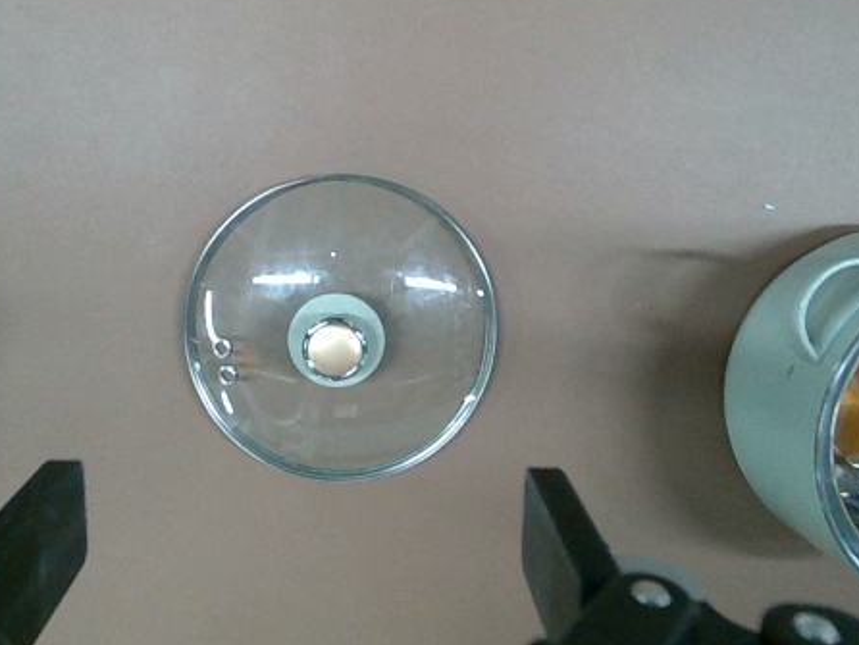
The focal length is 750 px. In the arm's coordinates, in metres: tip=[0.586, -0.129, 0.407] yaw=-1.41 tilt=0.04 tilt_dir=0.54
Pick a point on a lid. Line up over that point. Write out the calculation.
Lid: at (339, 314)
Where the gripper would land: (349, 279)
Offset right in the image ≈ -0.005 m
Offset up in the image ≈ -0.021 m
Image right, in the arm's axes = (cos(yaw), sin(yaw)) = (cos(-1.41), sin(-1.41)) = (0.160, -0.987)
Image up, in the arm's axes = (-sin(yaw), cos(yaw)) = (0.987, 0.160)
Move = offset right * image right + offset up * image up = -0.005 * (0.160, -0.987) + (-0.021) * (0.987, 0.160) = (-0.022, 0.002) m
Goal = tip + move = (0.586, -0.129) + (-0.022, 0.002) = (0.564, -0.127) m
Distance to move = sqrt((-0.022)^2 + 0.002^2) = 0.022 m
Already lined up (within 0.02 m)? 0.022 >= 0.02, so no
